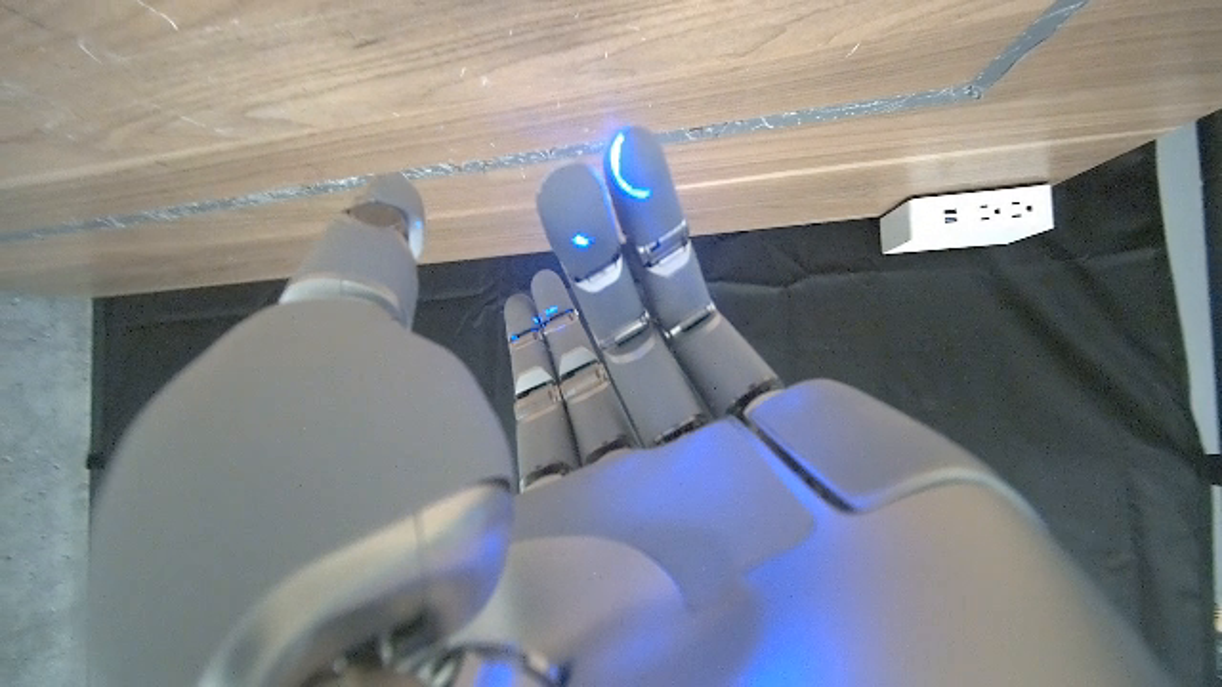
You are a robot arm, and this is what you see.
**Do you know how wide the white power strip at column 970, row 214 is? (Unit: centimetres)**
6.1

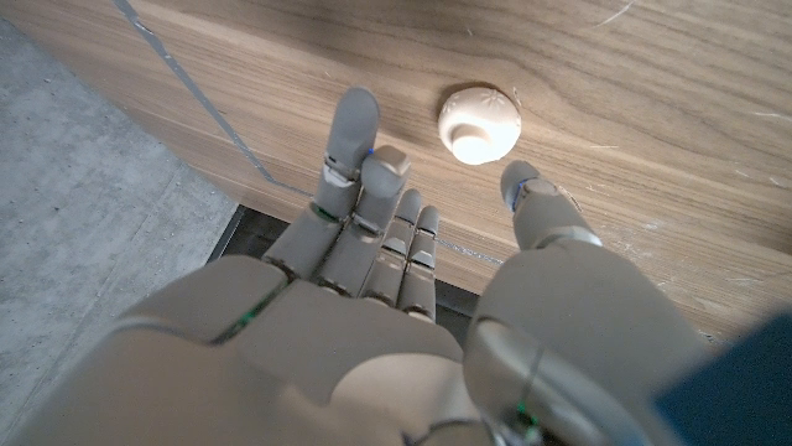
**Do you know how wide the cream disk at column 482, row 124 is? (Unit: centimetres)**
4.7

